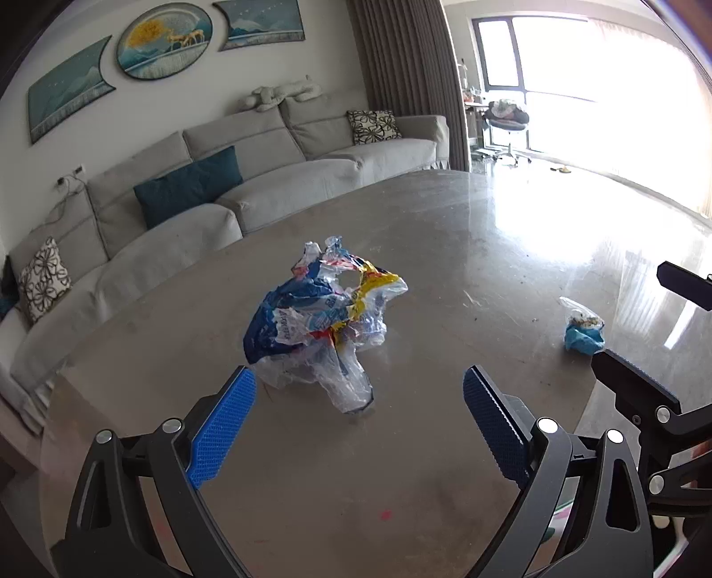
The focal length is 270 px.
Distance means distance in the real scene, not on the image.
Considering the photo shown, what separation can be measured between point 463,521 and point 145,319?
53.9cm

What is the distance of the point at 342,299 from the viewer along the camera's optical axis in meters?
0.205

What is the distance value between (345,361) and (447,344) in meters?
0.103

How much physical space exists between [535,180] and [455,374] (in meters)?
2.589

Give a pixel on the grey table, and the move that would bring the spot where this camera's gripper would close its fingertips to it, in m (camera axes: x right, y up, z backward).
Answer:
(445,248), offset (0.131, 0.107, -0.258)

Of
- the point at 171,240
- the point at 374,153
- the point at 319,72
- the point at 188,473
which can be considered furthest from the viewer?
the point at 319,72

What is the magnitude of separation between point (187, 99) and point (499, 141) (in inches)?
147.62

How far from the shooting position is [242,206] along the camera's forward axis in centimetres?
108.0

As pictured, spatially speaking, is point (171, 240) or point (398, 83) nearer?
point (171, 240)

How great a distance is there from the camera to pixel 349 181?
4.475ft

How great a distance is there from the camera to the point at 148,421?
0.216 metres

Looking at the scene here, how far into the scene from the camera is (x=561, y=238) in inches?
14.24

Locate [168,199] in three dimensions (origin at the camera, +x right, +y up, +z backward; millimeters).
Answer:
(-1003, 520, -1139)

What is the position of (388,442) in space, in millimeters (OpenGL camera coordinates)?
(23, -108, -183)

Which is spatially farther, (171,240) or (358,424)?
(171,240)

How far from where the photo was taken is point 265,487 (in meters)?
0.162

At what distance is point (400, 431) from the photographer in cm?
18.9

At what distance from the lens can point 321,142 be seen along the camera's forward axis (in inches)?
67.55
